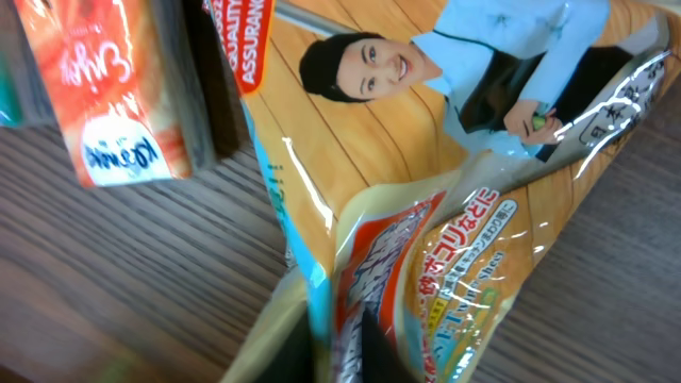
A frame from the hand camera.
Prompt: To grab the large yellow snack bag @ (x=443, y=120), do I steer left or right?
Response: Right.

Prompt: In the wrist cam, what up/down offset separates the end effector's pointing axis from the large yellow snack bag @ (x=443, y=120)? (Unit: centimetres)
Response: 5.4 cm up.

